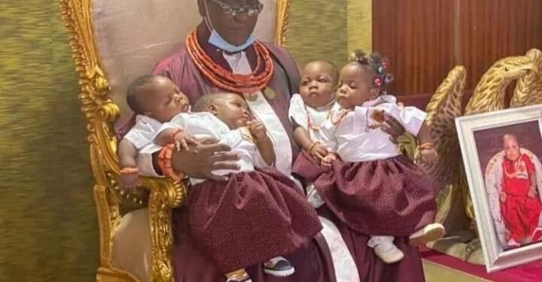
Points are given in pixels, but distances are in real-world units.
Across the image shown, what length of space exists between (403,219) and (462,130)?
0.88 m

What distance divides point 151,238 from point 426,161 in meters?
0.81

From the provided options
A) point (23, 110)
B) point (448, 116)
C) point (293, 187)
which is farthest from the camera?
point (448, 116)

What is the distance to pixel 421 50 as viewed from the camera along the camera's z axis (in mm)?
3447

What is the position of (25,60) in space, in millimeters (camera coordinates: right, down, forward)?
(-750, -246, 2615)

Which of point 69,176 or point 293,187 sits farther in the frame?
point 69,176

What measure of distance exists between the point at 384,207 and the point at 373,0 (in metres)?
1.24

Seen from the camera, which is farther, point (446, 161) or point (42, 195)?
point (446, 161)

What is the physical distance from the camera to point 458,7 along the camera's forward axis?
11.5 ft

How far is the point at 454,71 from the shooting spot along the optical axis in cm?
319

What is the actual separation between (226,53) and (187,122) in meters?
0.36

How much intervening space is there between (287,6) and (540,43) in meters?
1.51

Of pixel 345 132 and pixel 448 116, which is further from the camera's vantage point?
pixel 448 116

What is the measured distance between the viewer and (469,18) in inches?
140

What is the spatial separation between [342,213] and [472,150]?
0.90 metres

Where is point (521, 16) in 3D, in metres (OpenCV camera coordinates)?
(1.09, -0.54, 3.73)

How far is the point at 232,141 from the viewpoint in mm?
2186

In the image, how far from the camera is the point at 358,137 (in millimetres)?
2398

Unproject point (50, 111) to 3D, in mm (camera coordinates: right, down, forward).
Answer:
(-687, -91, 2666)

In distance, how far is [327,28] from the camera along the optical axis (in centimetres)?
320

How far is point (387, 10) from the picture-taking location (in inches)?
132

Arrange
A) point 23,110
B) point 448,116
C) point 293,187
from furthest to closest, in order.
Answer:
point 448,116
point 23,110
point 293,187

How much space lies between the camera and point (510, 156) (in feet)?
10.3
